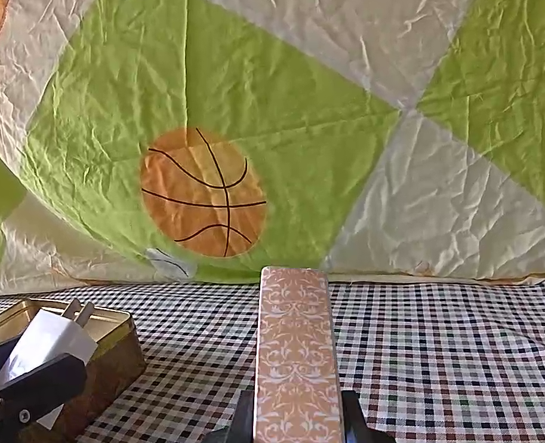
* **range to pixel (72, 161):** 0.441 m.
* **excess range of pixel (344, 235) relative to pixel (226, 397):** 0.158 m.
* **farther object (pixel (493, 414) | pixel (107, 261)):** Pixel (107, 261).
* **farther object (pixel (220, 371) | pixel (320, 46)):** Pixel (320, 46).
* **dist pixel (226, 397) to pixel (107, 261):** 0.331 m.
